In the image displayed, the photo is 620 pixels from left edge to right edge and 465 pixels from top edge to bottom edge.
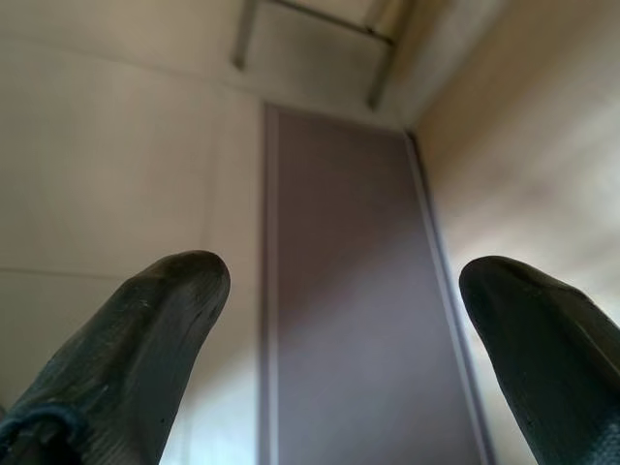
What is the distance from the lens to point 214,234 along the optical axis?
0.804 m

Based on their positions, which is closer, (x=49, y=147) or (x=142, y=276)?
(x=142, y=276)

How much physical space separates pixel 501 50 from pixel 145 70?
0.832 meters

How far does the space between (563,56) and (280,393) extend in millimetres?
878

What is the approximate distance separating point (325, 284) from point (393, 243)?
215mm

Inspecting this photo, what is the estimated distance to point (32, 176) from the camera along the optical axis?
0.789 meters

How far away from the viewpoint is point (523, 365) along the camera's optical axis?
73 millimetres

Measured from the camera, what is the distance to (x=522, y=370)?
0.074 metres

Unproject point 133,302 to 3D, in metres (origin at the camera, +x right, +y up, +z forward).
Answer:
(-0.031, -0.013, 0.067)

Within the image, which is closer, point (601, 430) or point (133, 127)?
point (601, 430)

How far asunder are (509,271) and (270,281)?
73.9 cm

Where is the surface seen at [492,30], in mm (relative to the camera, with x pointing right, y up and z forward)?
(429, 466, 922)

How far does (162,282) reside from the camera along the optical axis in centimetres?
7.4

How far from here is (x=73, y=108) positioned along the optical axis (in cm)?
82.8

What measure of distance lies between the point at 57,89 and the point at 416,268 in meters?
0.902

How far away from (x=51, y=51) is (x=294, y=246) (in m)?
0.696

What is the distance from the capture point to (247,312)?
0.759 m

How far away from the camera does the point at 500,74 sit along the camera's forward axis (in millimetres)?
892

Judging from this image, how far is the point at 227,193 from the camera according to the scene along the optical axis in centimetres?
84.9

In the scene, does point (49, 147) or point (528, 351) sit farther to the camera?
point (49, 147)

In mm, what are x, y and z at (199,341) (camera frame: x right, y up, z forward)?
(-25, -26, 87)
